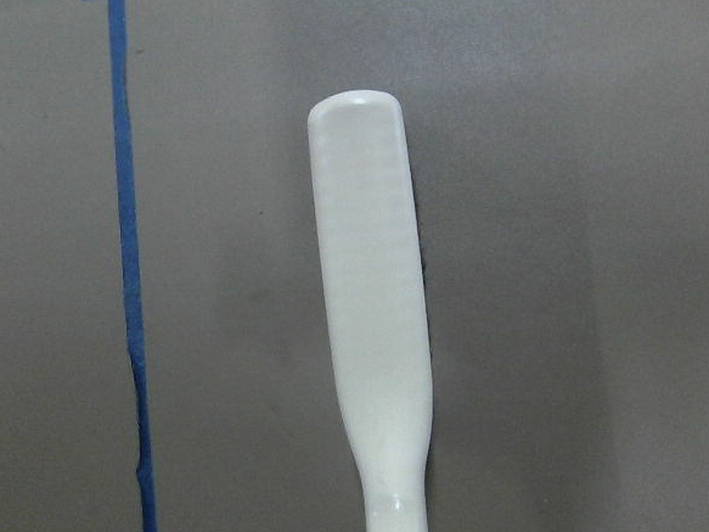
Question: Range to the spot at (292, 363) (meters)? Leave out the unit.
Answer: 0.283

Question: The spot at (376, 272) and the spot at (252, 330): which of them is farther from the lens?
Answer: spot at (252, 330)

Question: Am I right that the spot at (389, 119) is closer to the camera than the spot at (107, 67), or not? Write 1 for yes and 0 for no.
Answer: 1

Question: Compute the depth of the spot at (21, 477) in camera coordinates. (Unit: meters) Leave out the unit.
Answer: 0.306

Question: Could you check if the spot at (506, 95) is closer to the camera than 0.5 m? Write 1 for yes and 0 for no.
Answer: 1

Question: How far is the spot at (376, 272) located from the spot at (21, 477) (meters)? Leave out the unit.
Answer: 0.230

